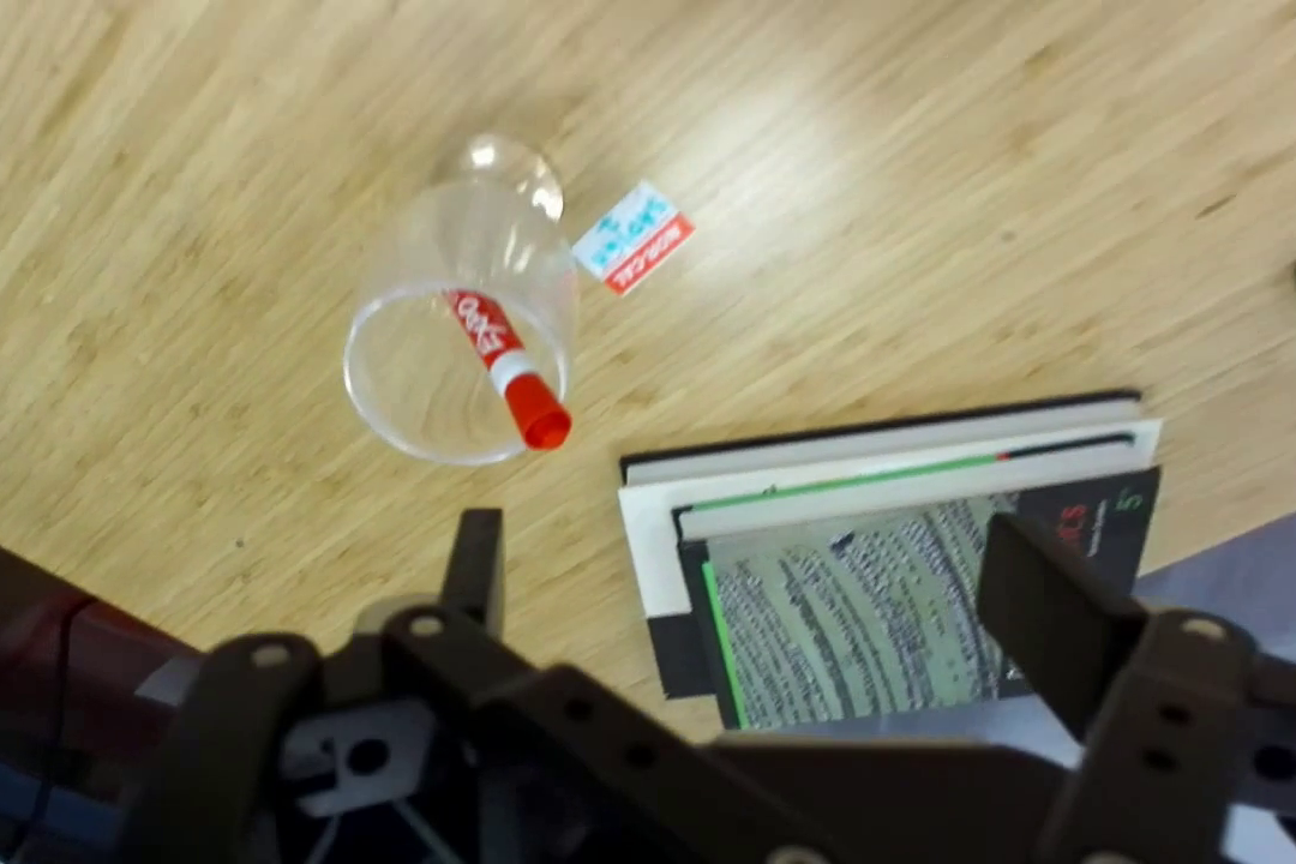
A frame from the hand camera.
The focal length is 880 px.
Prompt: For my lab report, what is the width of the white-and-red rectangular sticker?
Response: 0.037 m

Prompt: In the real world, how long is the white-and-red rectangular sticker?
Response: 0.053 m

